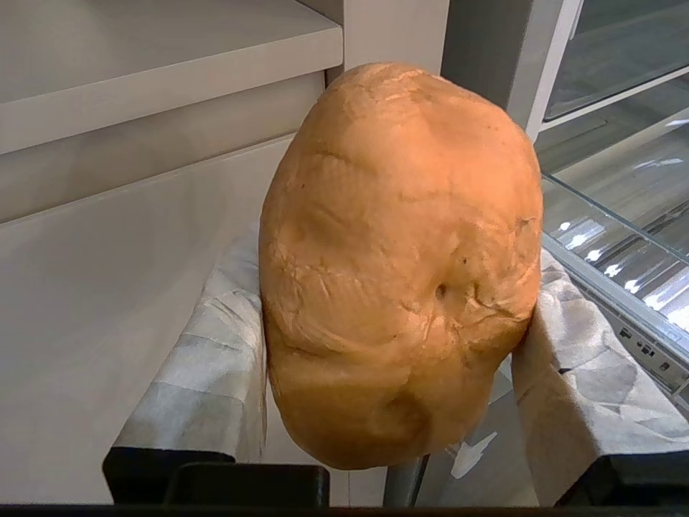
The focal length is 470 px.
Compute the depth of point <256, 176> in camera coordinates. About 255 millimeters
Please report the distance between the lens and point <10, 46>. About 199 millimeters
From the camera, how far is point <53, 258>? About 218 millimeters
